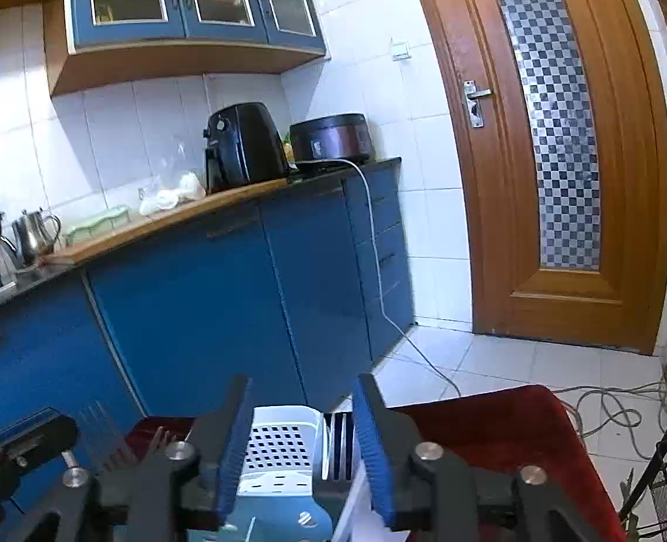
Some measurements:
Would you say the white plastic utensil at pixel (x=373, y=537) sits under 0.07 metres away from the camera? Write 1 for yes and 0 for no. 0
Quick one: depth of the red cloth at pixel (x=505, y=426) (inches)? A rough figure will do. ~13 inches.
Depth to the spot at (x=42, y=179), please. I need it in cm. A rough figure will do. ~81 centimetres.
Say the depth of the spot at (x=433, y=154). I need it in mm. ~1353 millimetres.
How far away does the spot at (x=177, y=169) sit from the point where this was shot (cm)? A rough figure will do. ~99 centimetres.
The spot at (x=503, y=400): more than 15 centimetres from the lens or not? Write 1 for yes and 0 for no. 1
